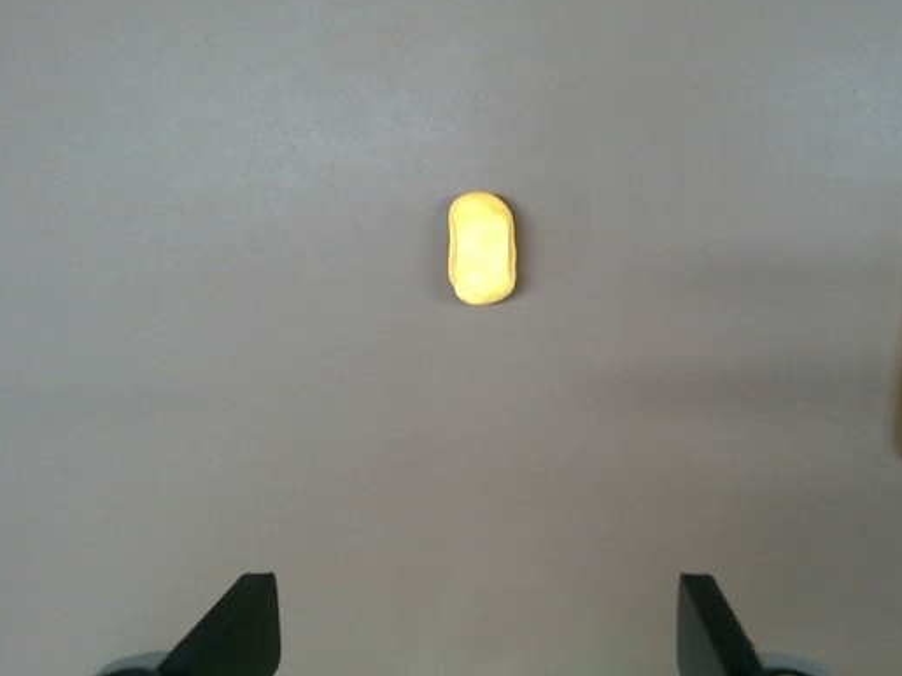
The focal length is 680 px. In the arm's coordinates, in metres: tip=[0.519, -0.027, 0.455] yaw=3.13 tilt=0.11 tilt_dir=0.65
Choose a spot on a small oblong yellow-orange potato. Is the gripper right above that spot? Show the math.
Small oblong yellow-orange potato: pixel (484, 237)
Going straight down, the gripper lands at: (554, 353)
Error right in the picture ≈ -0.053 m
Error up in the picture ≈ 0.101 m
Picture right, in the arm's axes = (cos(yaw), sin(yaw)) = (cos(3.13), sin(3.13)) = (-1.000, 0.012)
Picture up, in the arm's axes = (-sin(yaw), cos(yaw)) = (-0.012, -1.000)
Move = error right · picture right + error up · picture up = -0.053 · (-1.000, 0.012) + 0.101 · (-0.012, -1.000) = (0.052, -0.102) m
Target = tip + move = (0.519, -0.027) + (0.052, -0.102) = (0.571, -0.129) m
Distance to move = √(0.052² + (-0.102)²) = 0.114 m
Lined up (within 0.02 m)? 0.114 ≥ 0.02, so no
